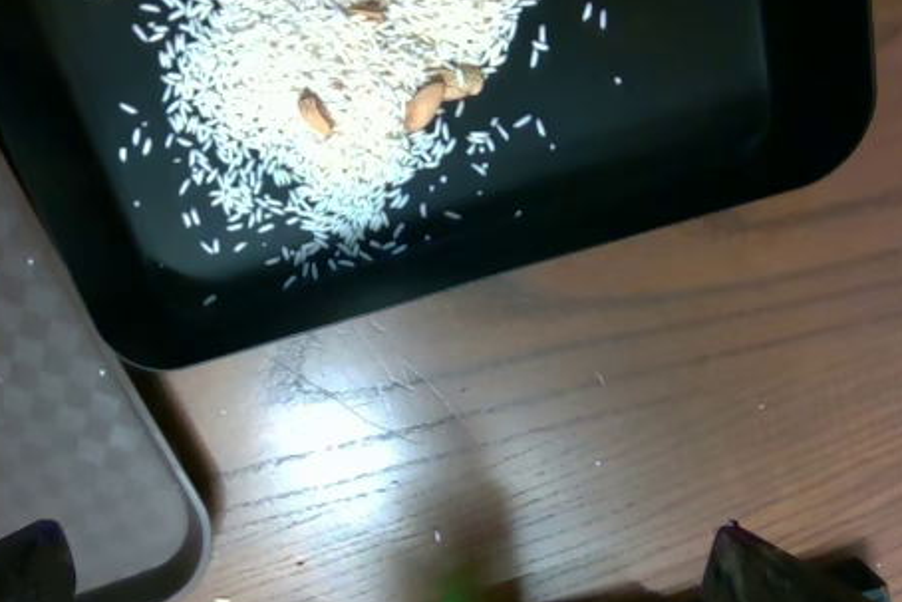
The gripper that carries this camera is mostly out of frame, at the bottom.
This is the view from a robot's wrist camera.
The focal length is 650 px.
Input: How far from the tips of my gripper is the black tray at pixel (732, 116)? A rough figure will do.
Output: 23 centimetres
